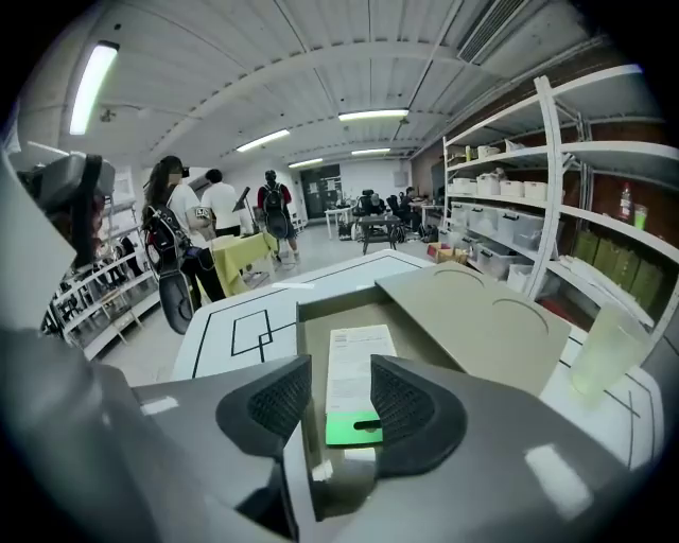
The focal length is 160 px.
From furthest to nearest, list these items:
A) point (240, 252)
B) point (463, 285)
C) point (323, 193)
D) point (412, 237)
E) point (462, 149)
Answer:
point (323, 193) → point (412, 237) → point (462, 149) → point (240, 252) → point (463, 285)

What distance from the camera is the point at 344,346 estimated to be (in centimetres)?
18.8

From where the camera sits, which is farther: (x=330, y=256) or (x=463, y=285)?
(x=330, y=256)

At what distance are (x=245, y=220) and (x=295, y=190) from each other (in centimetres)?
202.2

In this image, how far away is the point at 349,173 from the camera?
16.184ft

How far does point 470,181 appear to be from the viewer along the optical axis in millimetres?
1604

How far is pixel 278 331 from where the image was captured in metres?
0.247

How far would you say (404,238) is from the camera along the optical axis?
3.265 m

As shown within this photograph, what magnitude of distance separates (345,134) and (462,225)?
389.0cm

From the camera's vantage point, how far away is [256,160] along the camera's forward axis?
160.35 inches

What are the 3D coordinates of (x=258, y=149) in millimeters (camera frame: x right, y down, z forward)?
(-2231, -3488, 3451)

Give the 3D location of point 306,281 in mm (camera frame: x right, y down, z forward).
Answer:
(-83, 15, 391)

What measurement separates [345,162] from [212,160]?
13.503ft

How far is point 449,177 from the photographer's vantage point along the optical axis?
2198 mm

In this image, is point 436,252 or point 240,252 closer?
point 240,252

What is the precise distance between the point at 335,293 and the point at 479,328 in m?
0.255

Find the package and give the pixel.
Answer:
[355, 372]

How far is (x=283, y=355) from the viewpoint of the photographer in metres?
0.204
